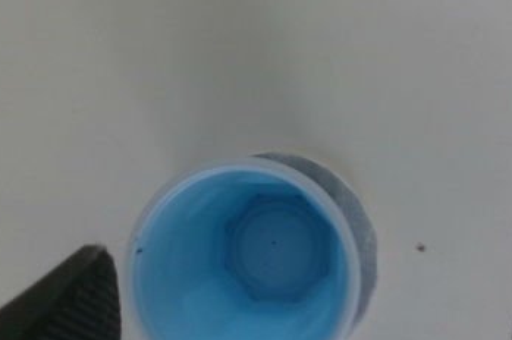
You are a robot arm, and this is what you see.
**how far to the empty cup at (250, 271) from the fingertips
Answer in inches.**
About 6.4 inches.

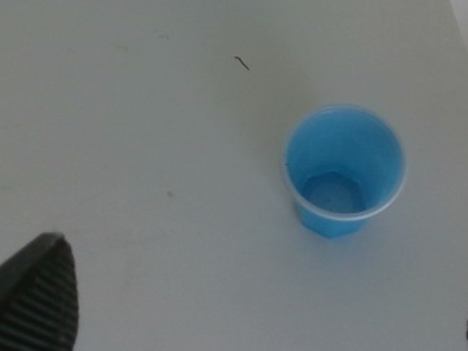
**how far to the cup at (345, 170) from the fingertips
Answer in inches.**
About 13.0 inches.

